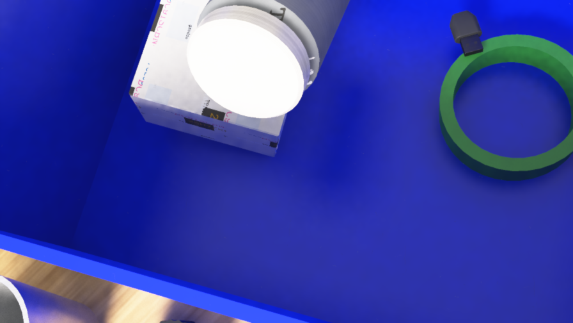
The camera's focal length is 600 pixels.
Distance of the USB stick at <467, 32> from the lens (millimetres)? A rough figure will do. Format: JSON
Answer:
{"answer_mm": 392}
Can you tell if the jar at <261, 51> is more than 700mm away from the camera? Format: JSON
Answer:
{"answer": false}
Estimate depth: the spot at <339, 265>. Give it in millimetres. A rough figure will do. Format: JSON
Answer:
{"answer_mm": 398}
Quick one: depth of the spot at <228, 66> (millimetres)? A rough figure will do. Format: JSON
Answer:
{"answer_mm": 292}
farther from camera: the spot at <467, 59> or the spot at <199, 22>? Format: JSON
Answer:
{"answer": "spot at <467, 59>"}
How far is the spot at <196, 45> from where the picture was taken (millimetres)? A rough figure will do. Format: JSON
Answer:
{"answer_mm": 289}
